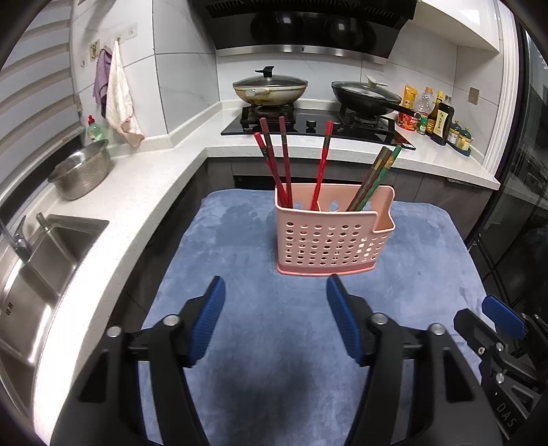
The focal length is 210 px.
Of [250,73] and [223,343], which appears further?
[250,73]

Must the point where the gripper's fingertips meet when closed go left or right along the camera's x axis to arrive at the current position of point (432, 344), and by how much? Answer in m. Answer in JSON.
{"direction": "right", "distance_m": 0.059}

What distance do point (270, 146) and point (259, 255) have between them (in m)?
0.21

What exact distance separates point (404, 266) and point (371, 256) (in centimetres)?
10.1

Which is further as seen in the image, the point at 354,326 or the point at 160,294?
the point at 160,294

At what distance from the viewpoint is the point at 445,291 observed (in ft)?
0.99

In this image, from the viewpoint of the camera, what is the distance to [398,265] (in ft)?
1.18

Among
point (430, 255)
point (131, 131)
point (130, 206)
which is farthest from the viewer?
point (131, 131)

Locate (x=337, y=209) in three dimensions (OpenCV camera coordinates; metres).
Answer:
(0.104, -0.021, 0.336)

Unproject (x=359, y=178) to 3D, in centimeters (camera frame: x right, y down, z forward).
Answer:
(29.7, -15.2, 68.2)

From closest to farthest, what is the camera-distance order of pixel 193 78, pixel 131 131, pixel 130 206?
pixel 130 206 < pixel 131 131 < pixel 193 78

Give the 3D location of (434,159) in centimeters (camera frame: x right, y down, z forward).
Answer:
(62.7, -24.6, 62.1)

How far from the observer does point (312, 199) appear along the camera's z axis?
0.31m

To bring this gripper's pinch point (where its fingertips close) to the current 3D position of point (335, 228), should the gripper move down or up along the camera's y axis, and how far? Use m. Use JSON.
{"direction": "up", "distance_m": 0.027}

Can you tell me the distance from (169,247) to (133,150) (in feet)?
1.56

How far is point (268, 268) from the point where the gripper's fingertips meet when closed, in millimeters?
244

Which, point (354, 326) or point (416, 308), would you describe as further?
point (416, 308)

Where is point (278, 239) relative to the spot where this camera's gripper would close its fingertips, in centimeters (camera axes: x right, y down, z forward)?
(0.7, -1.0, 18.3)

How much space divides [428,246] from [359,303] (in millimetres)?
434

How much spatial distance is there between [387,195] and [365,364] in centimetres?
30.2

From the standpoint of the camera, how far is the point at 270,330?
0.945 ft

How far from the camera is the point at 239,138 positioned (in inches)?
26.90

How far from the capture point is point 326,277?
354 mm

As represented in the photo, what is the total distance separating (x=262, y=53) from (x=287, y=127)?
0.55 metres

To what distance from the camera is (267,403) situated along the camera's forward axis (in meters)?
0.20

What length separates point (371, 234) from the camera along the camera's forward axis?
28.9 cm

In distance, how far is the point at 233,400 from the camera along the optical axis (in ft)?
0.68
